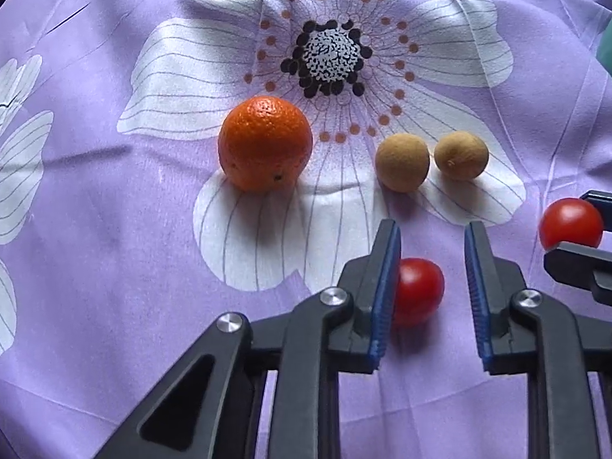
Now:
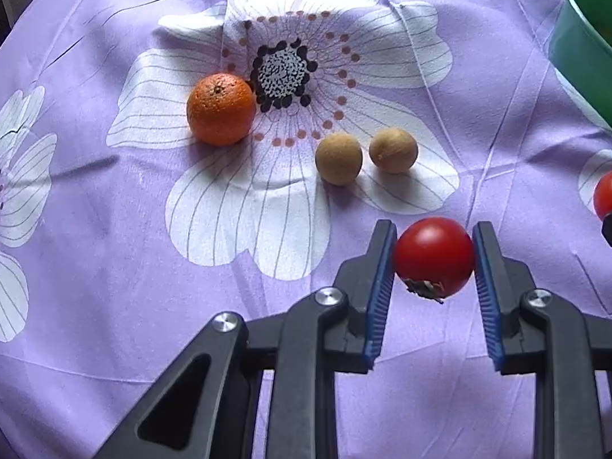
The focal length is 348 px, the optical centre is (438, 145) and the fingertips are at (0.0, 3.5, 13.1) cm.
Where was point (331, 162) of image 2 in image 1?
[395, 167]
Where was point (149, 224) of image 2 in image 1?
[173, 235]
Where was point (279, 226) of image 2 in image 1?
[332, 239]
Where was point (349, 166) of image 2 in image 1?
[415, 172]
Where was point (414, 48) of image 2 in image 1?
[476, 44]
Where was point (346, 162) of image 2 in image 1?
[412, 168]
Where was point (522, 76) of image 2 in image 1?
[584, 85]
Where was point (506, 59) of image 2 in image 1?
[567, 66]
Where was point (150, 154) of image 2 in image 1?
[171, 146]
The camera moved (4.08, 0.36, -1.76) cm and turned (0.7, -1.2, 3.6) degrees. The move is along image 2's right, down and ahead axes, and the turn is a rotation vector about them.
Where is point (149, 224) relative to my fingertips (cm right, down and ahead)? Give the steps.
Match in image 1: (173, 235)
Lens distortion: too large to triangulate
Depth by eye ~ 12.0 cm
Right of the camera ~ -13.8 cm
Down from the camera ~ 3.8 cm
From the fingertips = (right, down, depth) - fingertips = (-13.8, 3.8, 12.0) - (0.0, 3.5, 13.1) = (-13.8, 0.3, -1.1) cm
Would closing now pinch that exact spot? no
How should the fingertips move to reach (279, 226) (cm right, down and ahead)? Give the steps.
Match in image 1: (332, 239)
Lens distortion: too large to triangulate
Depth by eye ~ 16.1 cm
Right of the camera ~ -8.1 cm
Down from the camera ~ 4.1 cm
From the fingertips = (right, down, depth) - fingertips = (-8.1, 4.1, 16.1) - (0.0, 3.5, 13.1) = (-8.1, 0.6, 3.0) cm
Would closing now pinch that exact spot? no
